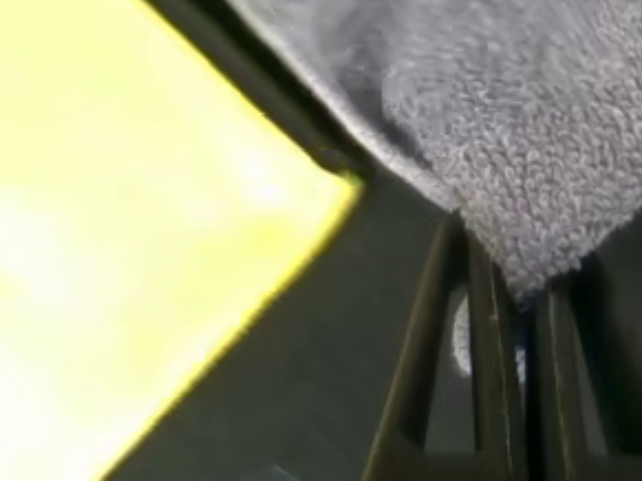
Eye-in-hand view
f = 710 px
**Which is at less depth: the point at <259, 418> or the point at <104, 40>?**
the point at <104, 40>

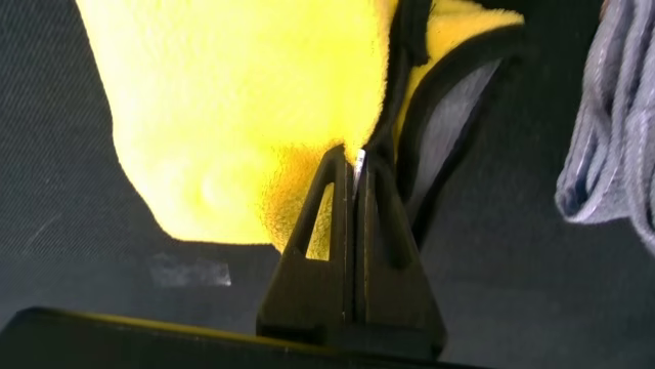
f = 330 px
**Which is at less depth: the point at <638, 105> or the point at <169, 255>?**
the point at <638, 105>

